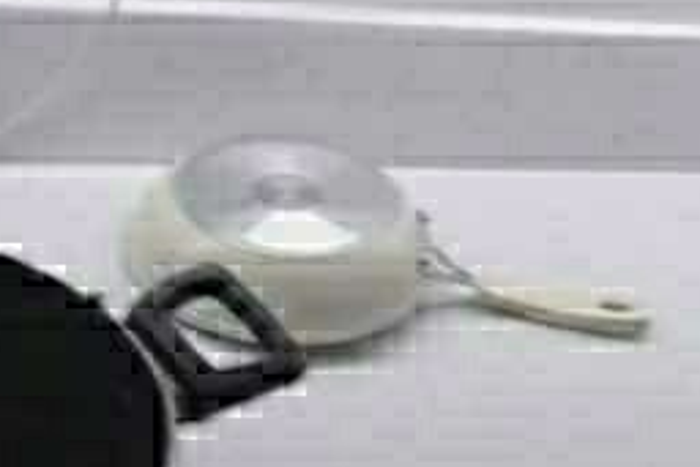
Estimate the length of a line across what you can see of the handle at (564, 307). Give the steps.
True size ≈ 7.9 cm
Edges: (479, 292), (648, 322)
Size in the image = √((648 − 479)² + (322 − 292)²) = 172 px
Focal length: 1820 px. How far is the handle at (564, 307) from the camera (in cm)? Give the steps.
Distance = focal length × true size ÷ size in the image = 1820 × 7.9 ÷ 172 = 83.6 cm
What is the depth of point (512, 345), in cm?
79.5
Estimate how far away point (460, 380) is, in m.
0.767
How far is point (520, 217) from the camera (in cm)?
88.4
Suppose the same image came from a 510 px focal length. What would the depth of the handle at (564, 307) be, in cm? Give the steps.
Distance = focal length × true size ÷ size in the image = 510 × 7.9 ÷ 172 = 23.4 cm
